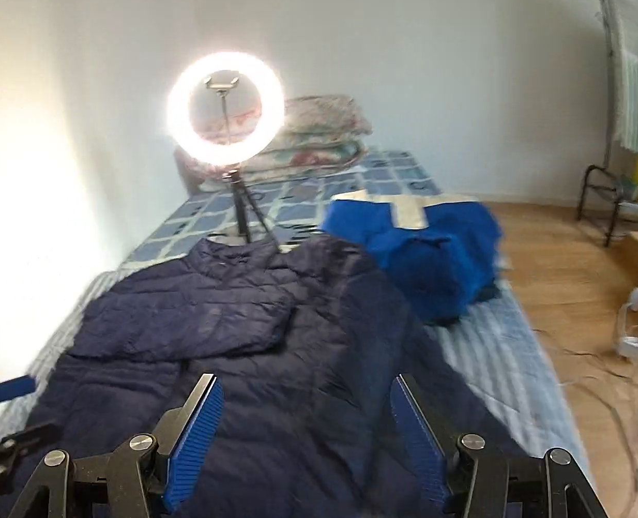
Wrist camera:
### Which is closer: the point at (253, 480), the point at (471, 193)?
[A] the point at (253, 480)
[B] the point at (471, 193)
[A]

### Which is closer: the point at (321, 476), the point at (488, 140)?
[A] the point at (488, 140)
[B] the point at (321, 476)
[B]

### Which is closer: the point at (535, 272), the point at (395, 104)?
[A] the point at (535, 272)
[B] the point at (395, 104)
[A]

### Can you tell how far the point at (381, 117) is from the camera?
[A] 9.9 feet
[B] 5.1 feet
[B]

